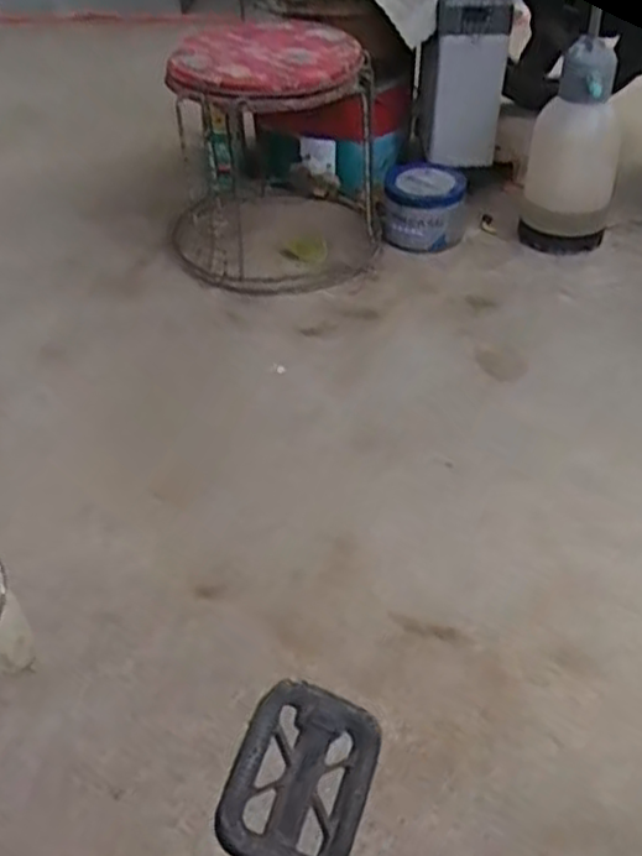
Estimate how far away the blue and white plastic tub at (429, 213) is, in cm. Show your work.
Endpoints: (423, 161), (423, 253)
Actual span ~ 14.2 cm
Span in pixels = 253 - 161 = 92 px
Focal length ~ 850 px
Depth = focal length * actual span / span in pixels = 850 * 14.2 / 92 = 131.2 cm
